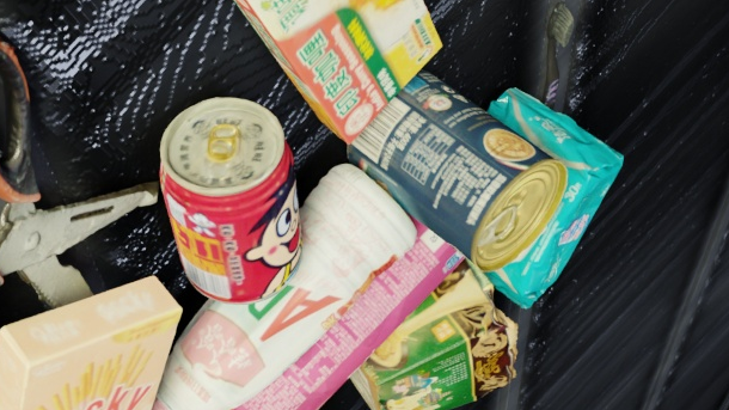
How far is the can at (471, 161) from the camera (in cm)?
64.5
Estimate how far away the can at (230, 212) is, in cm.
55.7
